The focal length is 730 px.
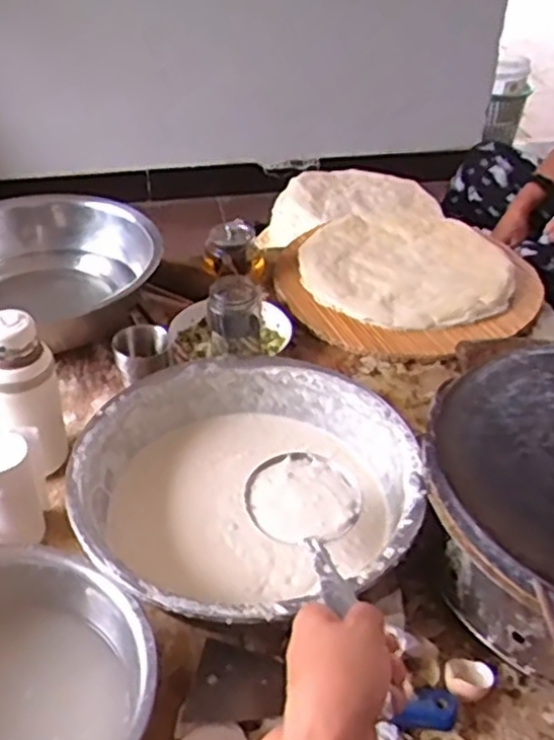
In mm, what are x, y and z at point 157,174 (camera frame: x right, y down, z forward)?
(-380, -621, 2307)

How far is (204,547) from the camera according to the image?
2.502ft

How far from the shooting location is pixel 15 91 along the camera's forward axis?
2.249 meters

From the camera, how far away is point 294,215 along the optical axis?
145.2 centimetres

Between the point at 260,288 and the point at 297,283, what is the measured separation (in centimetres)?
6.0

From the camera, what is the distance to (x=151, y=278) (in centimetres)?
118.1

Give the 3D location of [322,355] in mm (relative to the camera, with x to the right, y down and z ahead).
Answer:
(66, -22, 1068)

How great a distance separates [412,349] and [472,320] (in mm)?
111

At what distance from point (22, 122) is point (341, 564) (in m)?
2.037

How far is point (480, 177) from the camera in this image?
151.9 centimetres

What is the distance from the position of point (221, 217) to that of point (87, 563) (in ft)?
5.624

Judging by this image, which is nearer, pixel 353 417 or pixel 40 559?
pixel 40 559

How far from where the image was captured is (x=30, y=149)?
2.339 metres

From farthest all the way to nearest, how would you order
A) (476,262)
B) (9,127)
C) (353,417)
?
(9,127), (476,262), (353,417)

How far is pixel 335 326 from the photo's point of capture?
1.084 meters

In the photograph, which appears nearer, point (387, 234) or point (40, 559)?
point (40, 559)

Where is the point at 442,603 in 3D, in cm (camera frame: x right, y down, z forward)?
(16.0, 22.6, 72.7)

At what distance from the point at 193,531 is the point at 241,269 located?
0.513m

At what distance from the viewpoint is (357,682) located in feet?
1.259

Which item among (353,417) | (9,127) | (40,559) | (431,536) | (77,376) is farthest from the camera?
(9,127)

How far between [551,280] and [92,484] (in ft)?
2.763

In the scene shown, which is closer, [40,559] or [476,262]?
[40,559]

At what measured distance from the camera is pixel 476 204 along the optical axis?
157.6 cm
